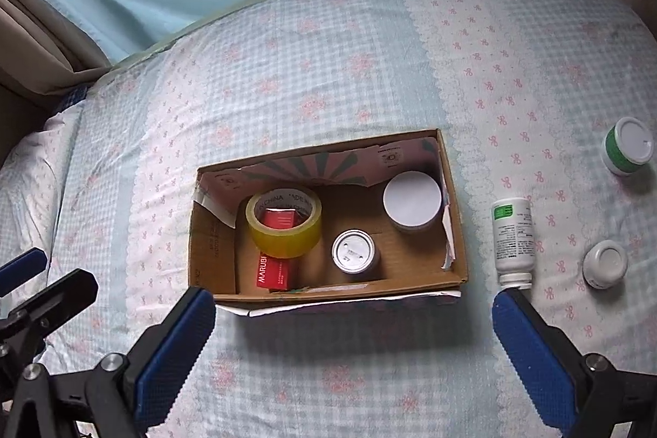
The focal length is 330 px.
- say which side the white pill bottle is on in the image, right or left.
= right
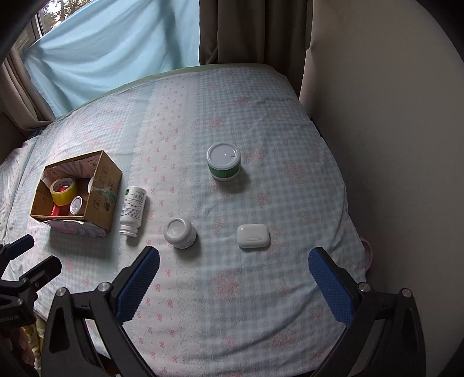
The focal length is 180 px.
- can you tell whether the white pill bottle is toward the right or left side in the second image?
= left
